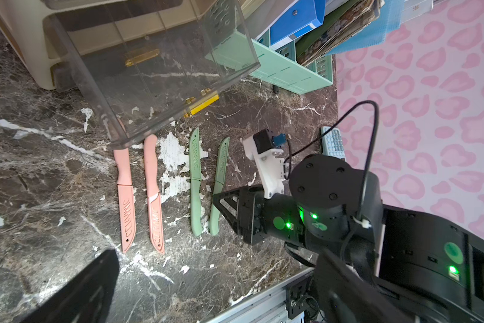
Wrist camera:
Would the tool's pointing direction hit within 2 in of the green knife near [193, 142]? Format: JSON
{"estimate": false}
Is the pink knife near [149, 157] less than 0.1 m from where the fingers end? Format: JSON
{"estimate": false}
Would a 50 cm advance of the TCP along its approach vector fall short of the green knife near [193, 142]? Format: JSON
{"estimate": false}
